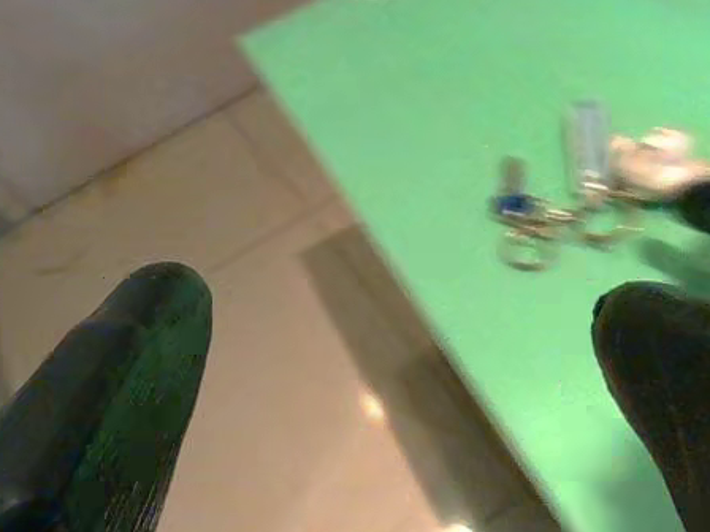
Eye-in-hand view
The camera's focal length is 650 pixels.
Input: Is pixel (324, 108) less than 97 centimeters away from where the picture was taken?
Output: Yes.
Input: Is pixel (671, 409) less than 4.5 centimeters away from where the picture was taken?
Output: No.
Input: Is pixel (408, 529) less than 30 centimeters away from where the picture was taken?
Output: No.
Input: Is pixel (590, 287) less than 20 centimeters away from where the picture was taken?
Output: No.
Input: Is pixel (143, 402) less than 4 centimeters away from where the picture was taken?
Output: No.
